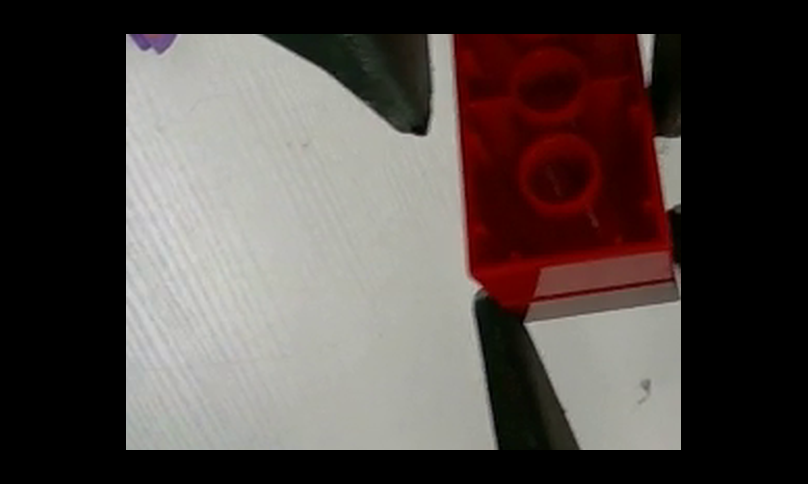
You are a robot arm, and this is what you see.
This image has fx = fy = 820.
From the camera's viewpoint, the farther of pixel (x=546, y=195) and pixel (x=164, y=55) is pixel (x=164, y=55).
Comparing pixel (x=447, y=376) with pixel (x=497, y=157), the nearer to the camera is pixel (x=497, y=157).
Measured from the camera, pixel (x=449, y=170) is 40.6 centimetres away.
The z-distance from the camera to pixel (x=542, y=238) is 12.4 centimetres.
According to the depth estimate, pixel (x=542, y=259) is 12.3 centimetres from the camera.
